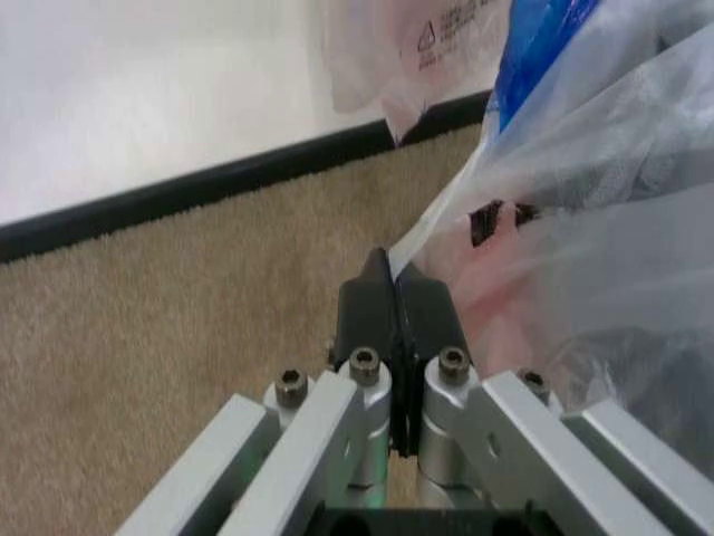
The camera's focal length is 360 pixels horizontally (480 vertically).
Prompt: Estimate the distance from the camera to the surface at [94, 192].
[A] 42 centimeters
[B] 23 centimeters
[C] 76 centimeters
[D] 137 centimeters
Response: A

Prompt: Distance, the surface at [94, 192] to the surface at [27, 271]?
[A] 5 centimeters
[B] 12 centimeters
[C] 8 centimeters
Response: B

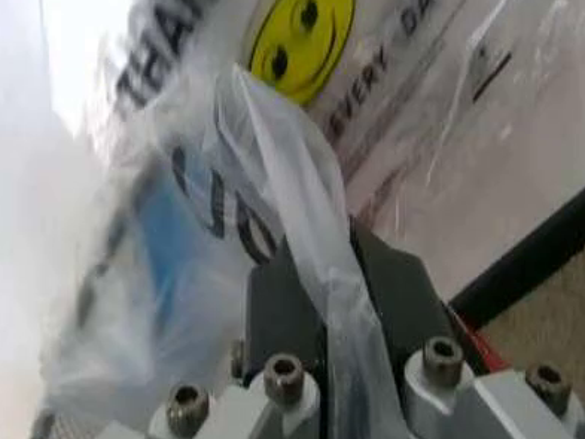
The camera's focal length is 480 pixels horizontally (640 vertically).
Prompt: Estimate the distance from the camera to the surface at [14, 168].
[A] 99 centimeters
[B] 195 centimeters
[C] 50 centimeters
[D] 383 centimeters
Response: C

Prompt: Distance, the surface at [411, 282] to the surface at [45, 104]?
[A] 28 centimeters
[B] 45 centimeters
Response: B

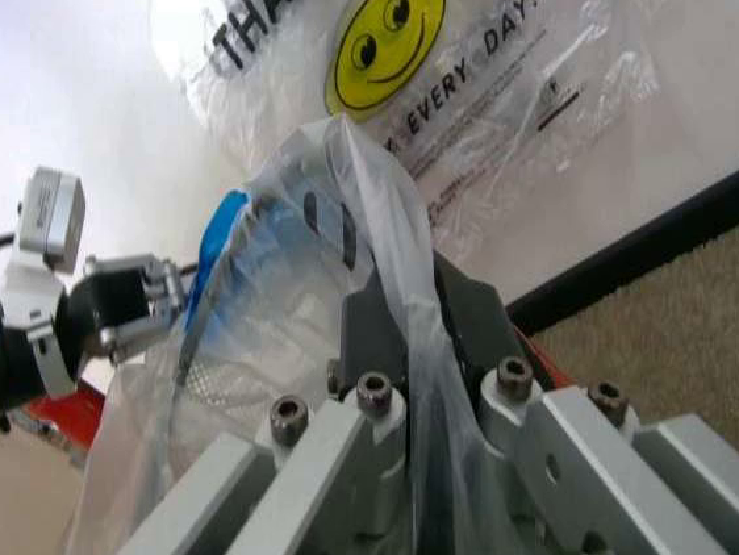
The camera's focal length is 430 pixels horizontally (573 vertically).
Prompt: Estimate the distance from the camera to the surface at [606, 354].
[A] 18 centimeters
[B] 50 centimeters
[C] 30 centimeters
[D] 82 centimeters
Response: B

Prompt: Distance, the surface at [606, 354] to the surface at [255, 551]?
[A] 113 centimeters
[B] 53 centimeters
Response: B

